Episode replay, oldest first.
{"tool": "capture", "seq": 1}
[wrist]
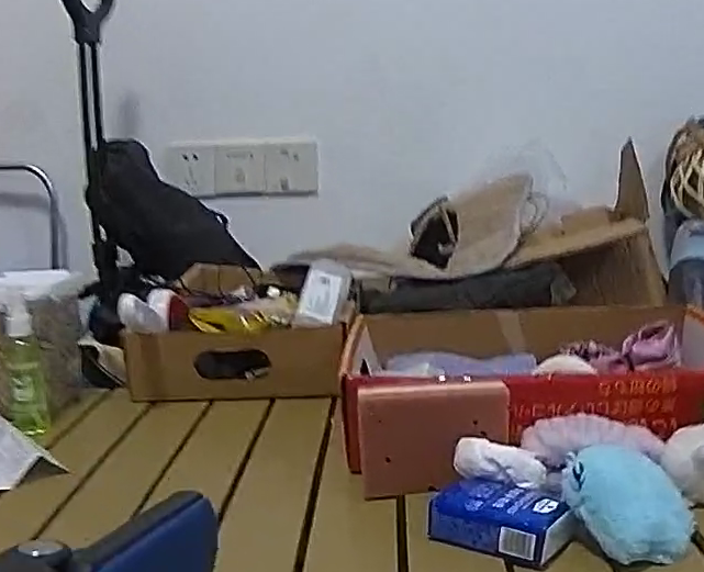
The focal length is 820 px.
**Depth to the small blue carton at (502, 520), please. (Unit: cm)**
~42.7 cm

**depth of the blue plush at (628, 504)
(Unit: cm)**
~41.3 cm

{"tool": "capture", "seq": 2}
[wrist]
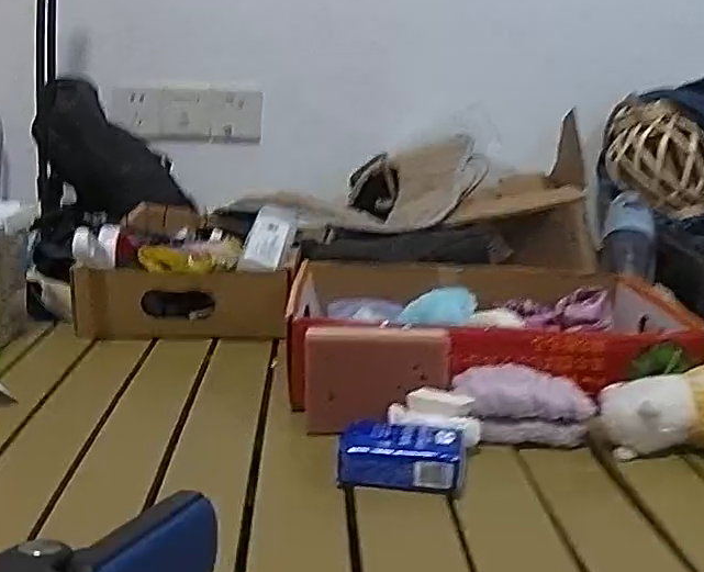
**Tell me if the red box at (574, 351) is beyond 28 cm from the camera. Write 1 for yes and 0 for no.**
1

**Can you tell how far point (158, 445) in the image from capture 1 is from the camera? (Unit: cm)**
~64.7 cm

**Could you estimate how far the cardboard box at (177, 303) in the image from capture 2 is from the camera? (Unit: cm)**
~76.3 cm

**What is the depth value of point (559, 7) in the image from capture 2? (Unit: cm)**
~128.8 cm

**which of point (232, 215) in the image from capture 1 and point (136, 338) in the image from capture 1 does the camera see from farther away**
Point (232, 215) in the image from capture 1

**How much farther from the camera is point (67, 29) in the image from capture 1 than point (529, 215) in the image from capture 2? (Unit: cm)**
31.6 cm

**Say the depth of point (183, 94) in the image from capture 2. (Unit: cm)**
~130.5 cm

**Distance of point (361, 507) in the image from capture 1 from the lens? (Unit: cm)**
~51.5 cm

